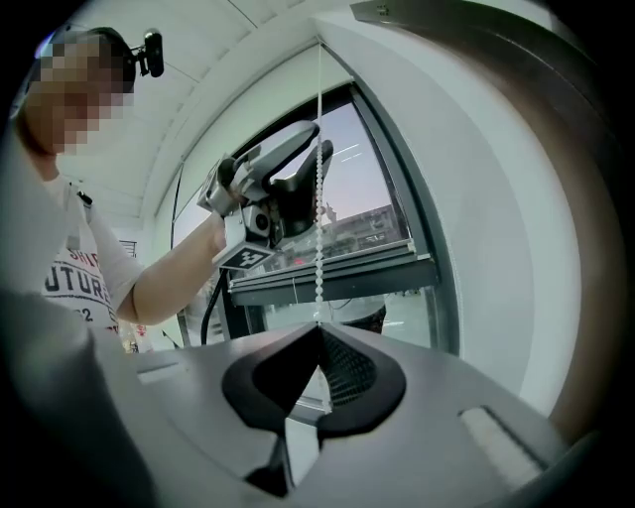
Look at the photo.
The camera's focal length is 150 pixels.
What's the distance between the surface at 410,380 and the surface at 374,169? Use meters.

0.509 m

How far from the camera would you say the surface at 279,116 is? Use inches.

22.2 in

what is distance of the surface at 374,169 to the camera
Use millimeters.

424 mm

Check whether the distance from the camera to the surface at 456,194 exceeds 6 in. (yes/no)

yes

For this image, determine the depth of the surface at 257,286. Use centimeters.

58.1 cm

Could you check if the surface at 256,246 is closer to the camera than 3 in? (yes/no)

no

